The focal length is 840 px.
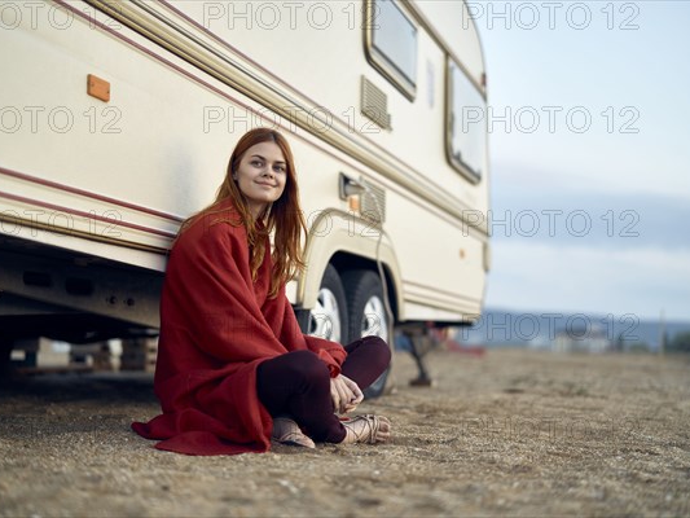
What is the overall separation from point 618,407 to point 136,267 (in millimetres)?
3674

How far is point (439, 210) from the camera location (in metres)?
6.19

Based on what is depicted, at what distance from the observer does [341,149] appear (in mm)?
4559

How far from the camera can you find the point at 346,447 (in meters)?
3.12

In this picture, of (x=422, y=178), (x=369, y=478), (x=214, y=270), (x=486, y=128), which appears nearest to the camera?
(x=369, y=478)

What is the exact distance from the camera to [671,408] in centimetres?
560

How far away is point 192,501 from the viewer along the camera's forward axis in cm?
208

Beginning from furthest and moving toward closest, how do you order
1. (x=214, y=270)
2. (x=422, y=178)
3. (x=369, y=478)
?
1. (x=422, y=178)
2. (x=214, y=270)
3. (x=369, y=478)

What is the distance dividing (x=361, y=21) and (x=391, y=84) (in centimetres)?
56

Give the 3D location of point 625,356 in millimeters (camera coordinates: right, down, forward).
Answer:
(7676, 2671, 22969)

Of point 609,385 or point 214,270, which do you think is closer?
point 214,270

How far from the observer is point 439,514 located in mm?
2059

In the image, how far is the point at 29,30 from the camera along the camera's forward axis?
8.43 ft

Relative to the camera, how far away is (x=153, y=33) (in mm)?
3060

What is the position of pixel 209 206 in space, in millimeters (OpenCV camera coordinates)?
(-531, -205, 3253)

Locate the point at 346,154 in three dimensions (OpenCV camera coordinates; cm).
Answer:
(1, -58, 463)

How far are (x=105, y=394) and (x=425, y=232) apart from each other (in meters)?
2.43

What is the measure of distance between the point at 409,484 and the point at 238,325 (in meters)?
0.89

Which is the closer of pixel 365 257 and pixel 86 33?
pixel 86 33

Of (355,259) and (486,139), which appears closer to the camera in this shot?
(355,259)

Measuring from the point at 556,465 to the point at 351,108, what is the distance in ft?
8.12

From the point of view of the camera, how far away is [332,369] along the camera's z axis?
10.3 ft

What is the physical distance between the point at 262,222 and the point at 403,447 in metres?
1.05
